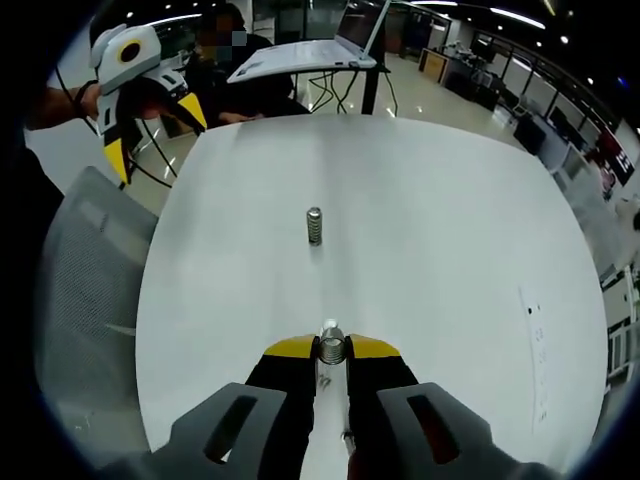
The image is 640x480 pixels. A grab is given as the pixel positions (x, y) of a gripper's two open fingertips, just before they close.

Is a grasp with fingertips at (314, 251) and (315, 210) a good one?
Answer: Yes

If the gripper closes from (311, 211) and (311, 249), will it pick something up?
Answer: Yes

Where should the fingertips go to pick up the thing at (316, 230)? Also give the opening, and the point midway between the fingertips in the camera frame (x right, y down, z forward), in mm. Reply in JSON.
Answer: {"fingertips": [[300, 226], [328, 234]], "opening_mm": 32, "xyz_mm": [-15, -15, 228]}

